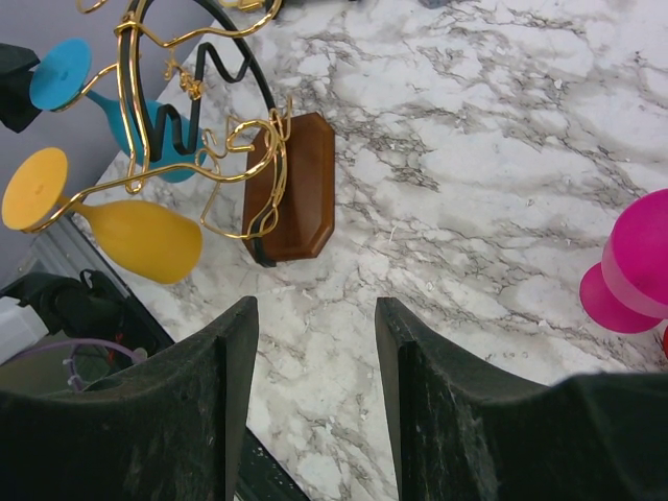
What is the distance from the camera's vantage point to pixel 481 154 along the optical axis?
0.49m

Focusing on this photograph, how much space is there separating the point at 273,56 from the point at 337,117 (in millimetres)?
181

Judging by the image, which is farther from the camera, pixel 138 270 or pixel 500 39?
pixel 500 39

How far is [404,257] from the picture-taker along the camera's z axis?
1.615 feet

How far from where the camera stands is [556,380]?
40.0 centimetres

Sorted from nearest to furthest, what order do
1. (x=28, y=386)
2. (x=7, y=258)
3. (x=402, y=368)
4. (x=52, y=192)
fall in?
(x=402, y=368) → (x=52, y=192) → (x=28, y=386) → (x=7, y=258)

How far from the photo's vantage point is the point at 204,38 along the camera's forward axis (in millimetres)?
745

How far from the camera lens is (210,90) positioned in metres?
0.70

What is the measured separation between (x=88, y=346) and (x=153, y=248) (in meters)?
0.35

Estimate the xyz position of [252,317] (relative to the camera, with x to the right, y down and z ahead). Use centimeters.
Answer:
(-2.7, 2.1, 13.3)

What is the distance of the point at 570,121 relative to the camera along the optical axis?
46.1 cm

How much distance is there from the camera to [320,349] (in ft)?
1.64

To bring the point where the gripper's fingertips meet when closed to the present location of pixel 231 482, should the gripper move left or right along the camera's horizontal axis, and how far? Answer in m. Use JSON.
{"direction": "left", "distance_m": 0.020}

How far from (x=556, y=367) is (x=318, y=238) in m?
0.30

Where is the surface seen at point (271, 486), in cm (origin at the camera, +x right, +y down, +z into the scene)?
(-7.5, 27.5, 47.8)

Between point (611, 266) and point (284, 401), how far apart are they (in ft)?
1.24

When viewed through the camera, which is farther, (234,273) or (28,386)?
(28,386)

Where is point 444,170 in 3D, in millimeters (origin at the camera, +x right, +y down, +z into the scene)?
(132, -100, 502)

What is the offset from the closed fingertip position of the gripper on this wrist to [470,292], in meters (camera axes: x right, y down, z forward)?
(0.155, 0.026, 0.304)

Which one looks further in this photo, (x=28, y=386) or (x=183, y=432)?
(x=28, y=386)

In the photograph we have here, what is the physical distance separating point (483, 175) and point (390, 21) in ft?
0.94

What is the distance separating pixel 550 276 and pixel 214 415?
0.42 m

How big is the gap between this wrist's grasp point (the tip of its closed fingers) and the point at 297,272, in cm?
39.5

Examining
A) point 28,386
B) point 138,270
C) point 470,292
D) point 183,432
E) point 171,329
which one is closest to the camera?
point 183,432

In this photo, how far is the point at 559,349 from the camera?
40.6 cm

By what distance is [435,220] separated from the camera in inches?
19.27

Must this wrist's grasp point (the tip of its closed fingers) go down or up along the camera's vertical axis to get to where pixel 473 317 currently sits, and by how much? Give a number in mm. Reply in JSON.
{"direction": "down", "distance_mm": 53}
